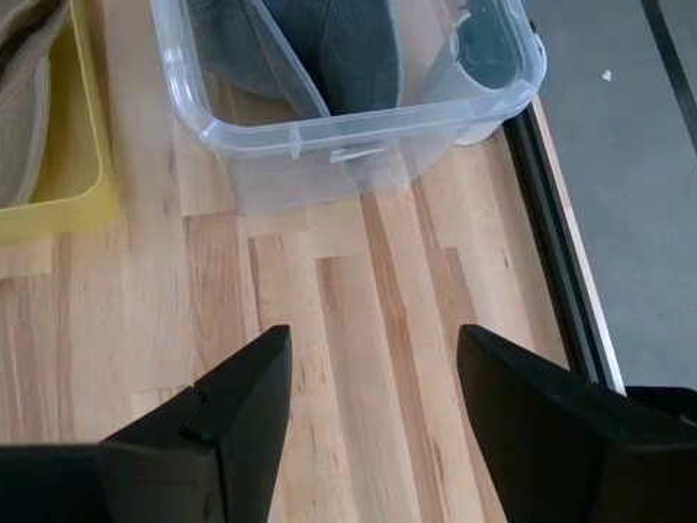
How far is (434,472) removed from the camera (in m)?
0.329

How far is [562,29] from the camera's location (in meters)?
1.747

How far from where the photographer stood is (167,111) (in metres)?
0.358

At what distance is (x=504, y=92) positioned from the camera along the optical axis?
0.806 feet

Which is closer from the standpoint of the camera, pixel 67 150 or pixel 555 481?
pixel 555 481

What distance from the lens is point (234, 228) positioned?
344 millimetres

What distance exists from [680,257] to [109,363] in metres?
1.802

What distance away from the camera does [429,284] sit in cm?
36.6

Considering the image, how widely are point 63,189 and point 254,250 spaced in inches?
5.60

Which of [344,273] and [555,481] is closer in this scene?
[555,481]

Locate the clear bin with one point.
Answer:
(344,138)

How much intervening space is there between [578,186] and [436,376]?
1.440 metres

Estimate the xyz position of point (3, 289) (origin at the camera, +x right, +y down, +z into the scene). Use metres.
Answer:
(-0.229, 0.019, 0.302)

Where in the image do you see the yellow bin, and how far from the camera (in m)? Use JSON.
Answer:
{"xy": [12, 234], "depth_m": 0.299}

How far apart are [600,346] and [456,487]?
0.158 meters

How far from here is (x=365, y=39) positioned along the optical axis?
25.2 centimetres

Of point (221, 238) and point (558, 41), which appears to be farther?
point (558, 41)

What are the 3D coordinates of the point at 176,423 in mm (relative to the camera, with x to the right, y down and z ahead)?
(-23, 21, 60)

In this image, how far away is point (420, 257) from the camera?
37.0cm
